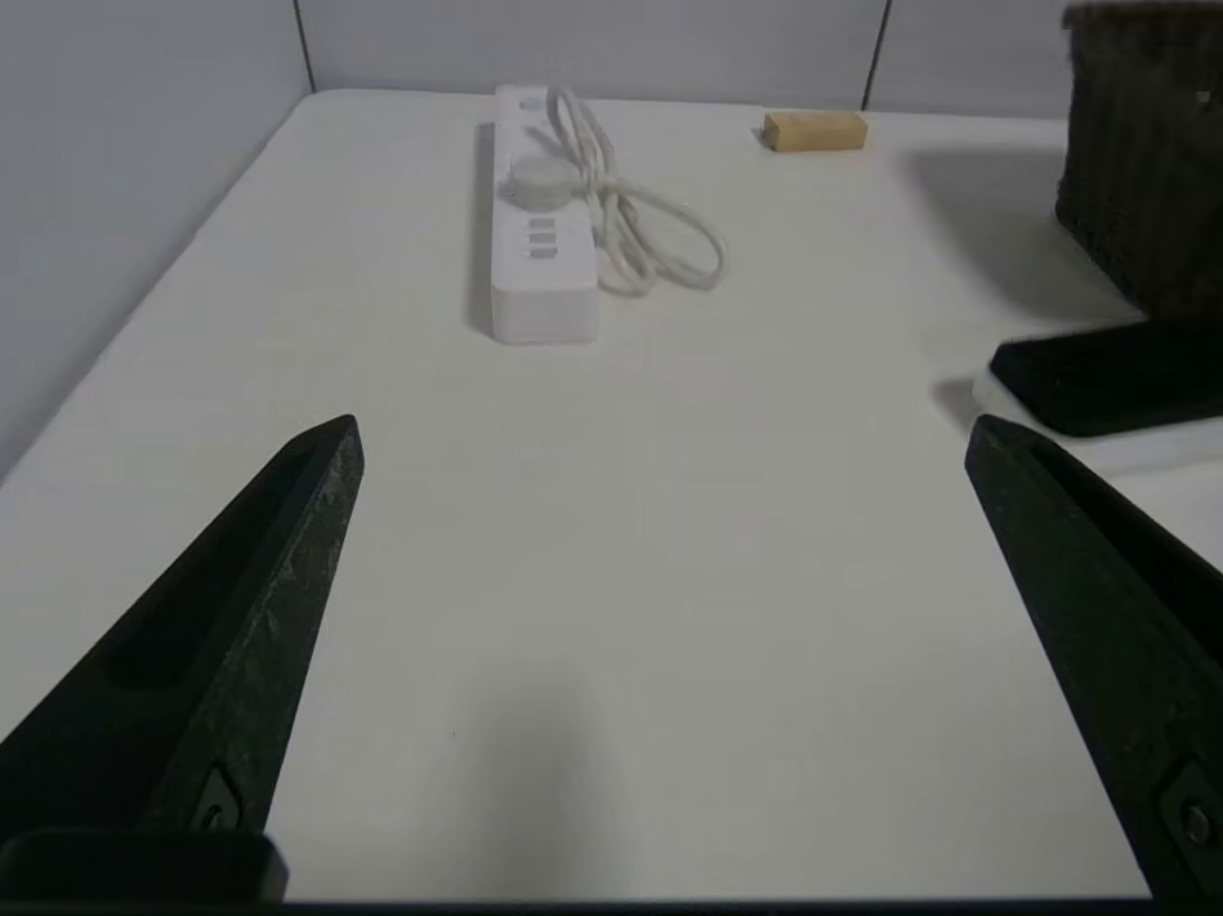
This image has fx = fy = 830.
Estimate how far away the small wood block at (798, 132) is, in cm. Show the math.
Physical size ≈ 6.6 cm
Edges: (762, 132), (866, 132)
Size in the image = 866 − 762 = 104 px
Depth = focal length × physical size / size in the image = 830 × 6.6 / 104 = 52.7 cm
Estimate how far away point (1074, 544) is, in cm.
9.3
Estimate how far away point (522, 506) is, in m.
0.333
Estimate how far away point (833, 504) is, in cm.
33.5
